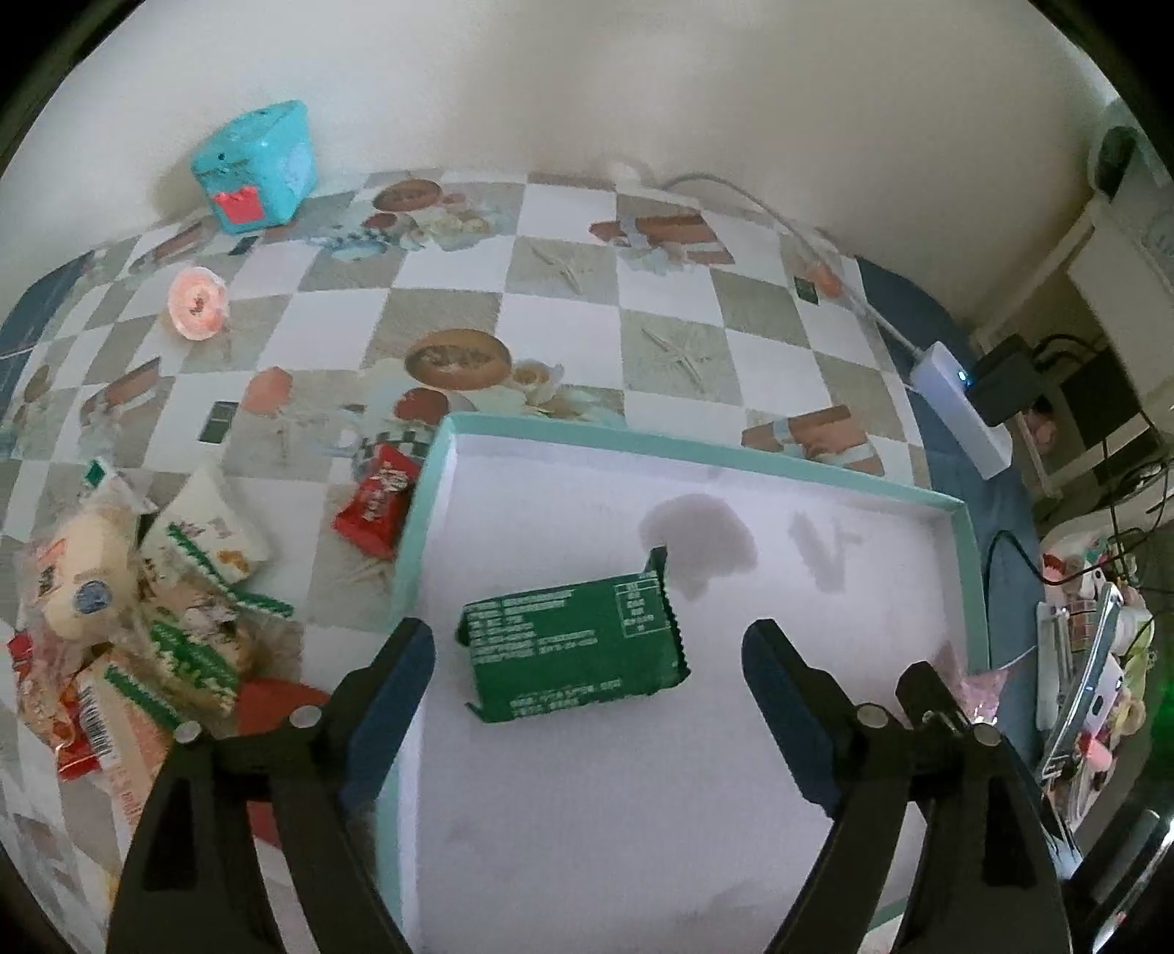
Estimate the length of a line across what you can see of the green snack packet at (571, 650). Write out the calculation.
Physical size ≈ 4.0 cm
Edge pixels: (559, 586), (582, 706)
Apparent size = √((582 − 559)² + (706 − 586)²) = 122 px
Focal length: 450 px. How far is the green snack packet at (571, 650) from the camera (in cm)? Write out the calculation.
Depth = focal length × physical size ÷ apparent size = 450 × 4.0 ÷ 122 = 14.8 cm
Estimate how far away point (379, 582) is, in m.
0.164
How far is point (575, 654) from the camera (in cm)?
14.1
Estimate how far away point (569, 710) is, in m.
0.156
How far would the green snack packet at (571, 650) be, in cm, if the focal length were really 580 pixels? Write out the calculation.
Depth = focal length × physical size ÷ apparent size = 580 × 4.0 ÷ 122 = 19.0 cm
